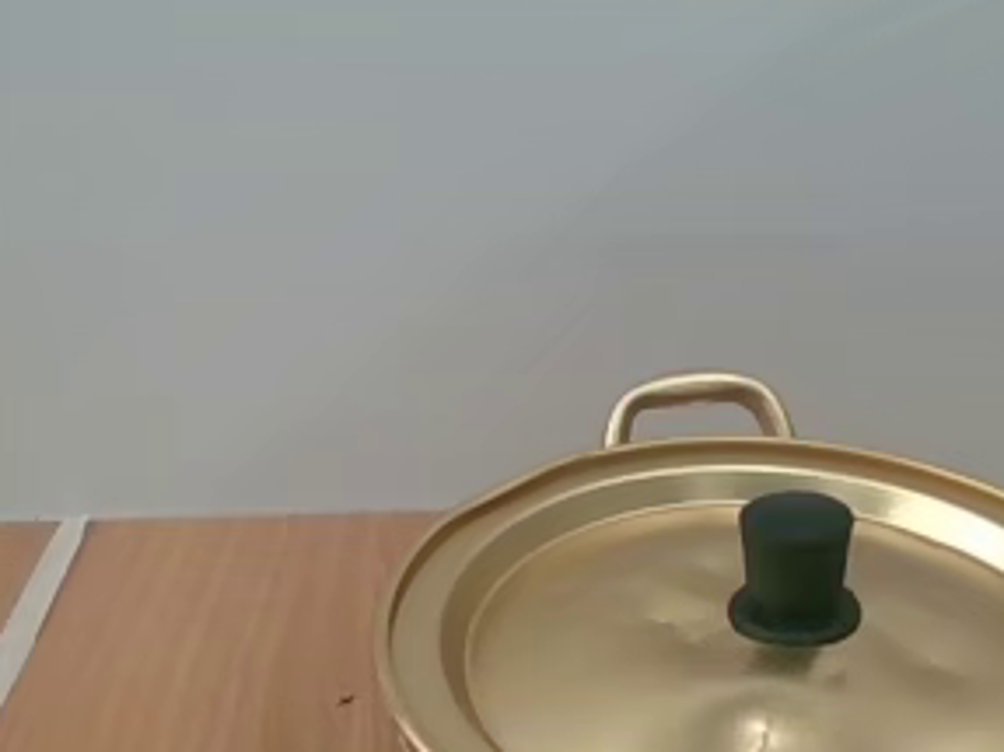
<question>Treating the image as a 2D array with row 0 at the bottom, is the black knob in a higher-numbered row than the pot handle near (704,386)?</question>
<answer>no</answer>
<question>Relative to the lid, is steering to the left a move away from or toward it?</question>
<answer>away from</answer>
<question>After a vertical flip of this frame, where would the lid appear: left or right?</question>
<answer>right</answer>
